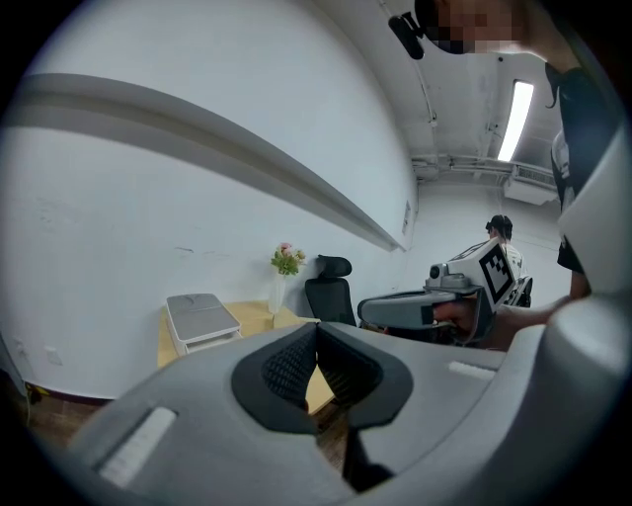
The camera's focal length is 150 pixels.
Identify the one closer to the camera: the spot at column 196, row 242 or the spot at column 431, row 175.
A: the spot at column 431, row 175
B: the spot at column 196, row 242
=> B: the spot at column 196, row 242
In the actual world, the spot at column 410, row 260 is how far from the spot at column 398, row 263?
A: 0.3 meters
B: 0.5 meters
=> B: 0.5 meters
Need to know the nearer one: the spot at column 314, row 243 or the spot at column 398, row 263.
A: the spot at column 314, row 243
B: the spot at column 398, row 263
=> A: the spot at column 314, row 243
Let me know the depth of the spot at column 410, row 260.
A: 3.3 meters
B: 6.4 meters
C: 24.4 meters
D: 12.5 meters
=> A: 3.3 meters
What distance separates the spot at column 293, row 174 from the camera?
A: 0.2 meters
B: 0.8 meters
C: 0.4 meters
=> B: 0.8 meters
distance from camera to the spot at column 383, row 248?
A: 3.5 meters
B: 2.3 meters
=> B: 2.3 meters
